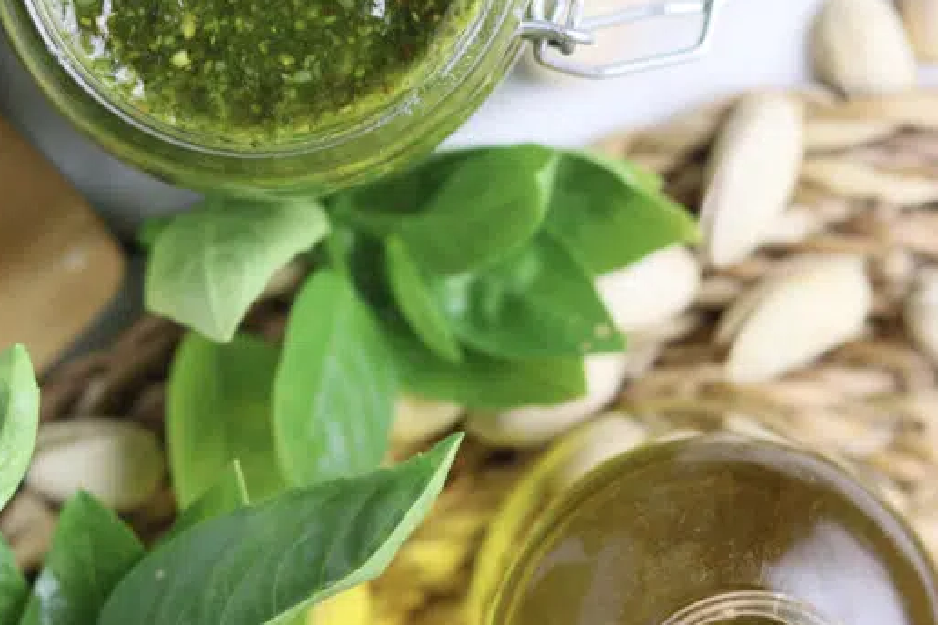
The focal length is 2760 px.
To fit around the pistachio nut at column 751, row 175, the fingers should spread 1.1 cm.
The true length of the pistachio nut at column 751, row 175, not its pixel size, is 2.4 cm.
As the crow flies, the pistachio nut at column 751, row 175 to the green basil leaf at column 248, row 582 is 11.4 cm.
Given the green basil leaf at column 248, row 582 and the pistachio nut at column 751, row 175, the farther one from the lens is the pistachio nut.
